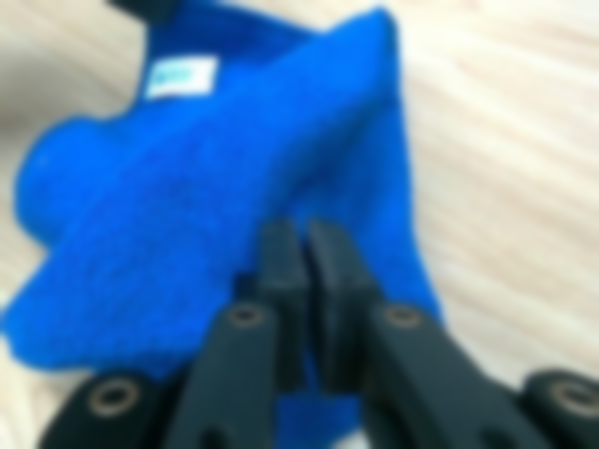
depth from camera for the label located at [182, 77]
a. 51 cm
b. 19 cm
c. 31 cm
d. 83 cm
b. 19 cm
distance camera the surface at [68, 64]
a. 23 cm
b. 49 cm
a. 23 cm
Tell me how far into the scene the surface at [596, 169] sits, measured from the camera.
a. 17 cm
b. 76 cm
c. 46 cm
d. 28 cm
a. 17 cm
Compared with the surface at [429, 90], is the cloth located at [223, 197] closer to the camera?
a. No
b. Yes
b. Yes
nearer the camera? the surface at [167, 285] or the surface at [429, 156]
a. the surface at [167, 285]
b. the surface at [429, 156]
a. the surface at [167, 285]
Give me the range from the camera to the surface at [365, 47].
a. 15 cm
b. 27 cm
a. 15 cm
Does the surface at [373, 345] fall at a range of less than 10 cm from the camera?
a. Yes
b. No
a. Yes
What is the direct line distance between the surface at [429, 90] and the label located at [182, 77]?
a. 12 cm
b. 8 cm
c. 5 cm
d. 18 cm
a. 12 cm
